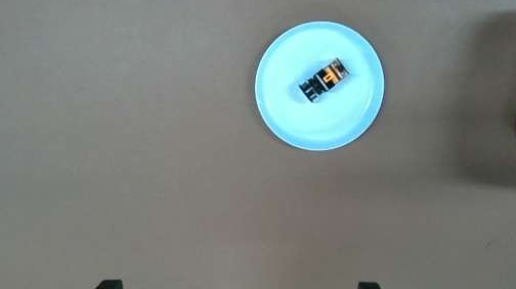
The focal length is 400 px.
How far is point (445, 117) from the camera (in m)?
0.59
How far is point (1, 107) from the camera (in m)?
0.62
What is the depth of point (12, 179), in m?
0.65
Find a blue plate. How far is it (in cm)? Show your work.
Location: (327, 124)
Opposite edges: (273, 131), (365, 40)
Span in pixels = sqrt((365 - 273)^2 + (131 - 40)^2) = 129 px
Real span ≈ 18.6 cm
Depth = focal length * real span / span in pixels = 400 * 18.6 / 129 = 57.7 cm
